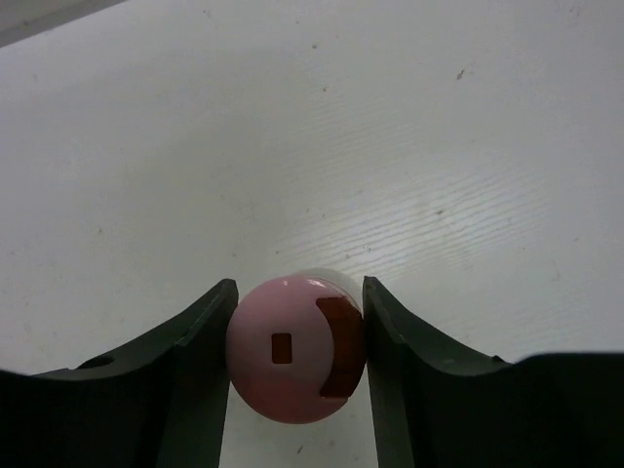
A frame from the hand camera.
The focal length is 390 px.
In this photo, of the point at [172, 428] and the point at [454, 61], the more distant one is the point at [454, 61].
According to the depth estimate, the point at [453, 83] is 23.8 cm from the camera.
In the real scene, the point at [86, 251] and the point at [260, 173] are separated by 12.6 cm, point to point.
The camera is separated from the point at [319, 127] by 24.4 cm.
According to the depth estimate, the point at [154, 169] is 25.3 cm from the camera.
